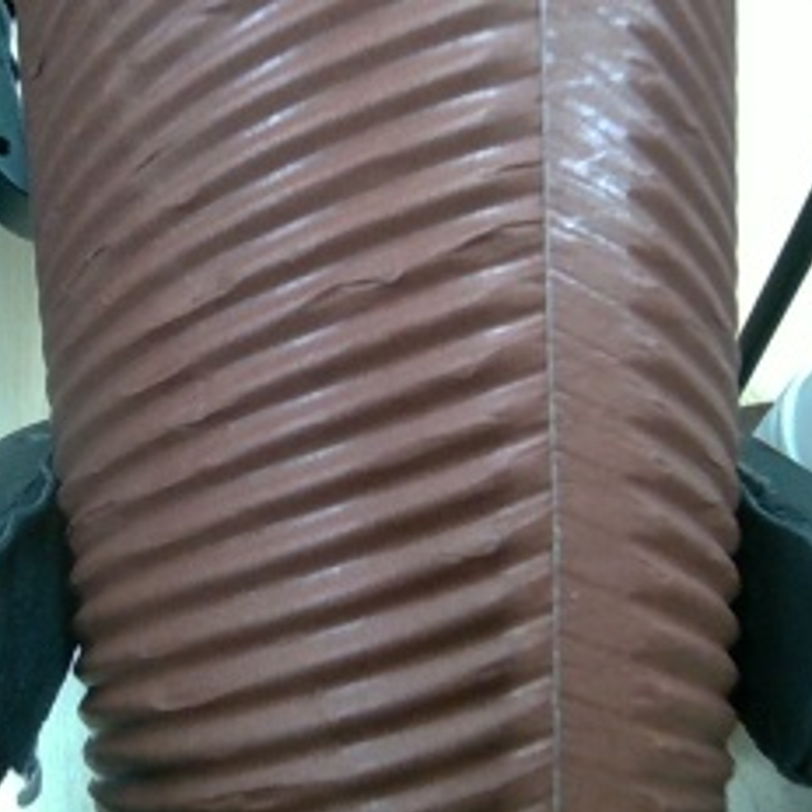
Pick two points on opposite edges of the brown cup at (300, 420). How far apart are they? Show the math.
Actual size: about 6.2 cm
Opposite edges: (57, 420), (733, 420)
Apparent size = 733 - 57 = 676 px
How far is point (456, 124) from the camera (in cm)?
5.5
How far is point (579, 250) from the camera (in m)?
0.057
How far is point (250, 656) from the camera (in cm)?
6.0
